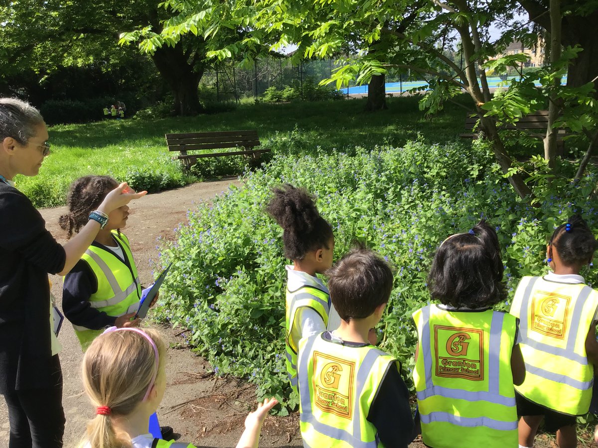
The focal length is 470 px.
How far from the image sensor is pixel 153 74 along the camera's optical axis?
35406 mm

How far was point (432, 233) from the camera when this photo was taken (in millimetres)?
3928

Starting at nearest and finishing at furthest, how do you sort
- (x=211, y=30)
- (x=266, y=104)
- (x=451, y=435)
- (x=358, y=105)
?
1. (x=451, y=435)
2. (x=211, y=30)
3. (x=358, y=105)
4. (x=266, y=104)

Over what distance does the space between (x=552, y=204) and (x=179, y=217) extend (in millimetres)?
5678

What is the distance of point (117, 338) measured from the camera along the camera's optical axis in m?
1.50

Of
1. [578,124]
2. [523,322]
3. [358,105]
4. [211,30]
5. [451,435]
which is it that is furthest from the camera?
[358,105]

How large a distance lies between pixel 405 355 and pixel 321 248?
1.13 meters

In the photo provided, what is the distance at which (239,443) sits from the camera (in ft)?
5.01

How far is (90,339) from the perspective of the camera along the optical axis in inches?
106

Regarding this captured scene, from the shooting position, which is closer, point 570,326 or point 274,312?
point 570,326

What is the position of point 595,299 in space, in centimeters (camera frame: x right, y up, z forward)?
(141, -36, 221)

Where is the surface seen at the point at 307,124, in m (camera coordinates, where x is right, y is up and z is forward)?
(0.35, 4.03, 18.81)

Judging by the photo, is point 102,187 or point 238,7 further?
point 238,7

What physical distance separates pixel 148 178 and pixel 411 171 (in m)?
6.19

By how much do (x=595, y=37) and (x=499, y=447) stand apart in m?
10.1

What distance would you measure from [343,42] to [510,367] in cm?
334

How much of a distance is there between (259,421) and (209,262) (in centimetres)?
289

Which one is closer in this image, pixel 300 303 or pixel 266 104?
pixel 300 303

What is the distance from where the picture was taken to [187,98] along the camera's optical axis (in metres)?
24.9

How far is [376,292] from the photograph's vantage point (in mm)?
1824

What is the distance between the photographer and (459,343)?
1.95 m

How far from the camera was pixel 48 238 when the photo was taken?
1939mm

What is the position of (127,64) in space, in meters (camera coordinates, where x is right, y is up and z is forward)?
(-12.37, 11.51, 33.75)
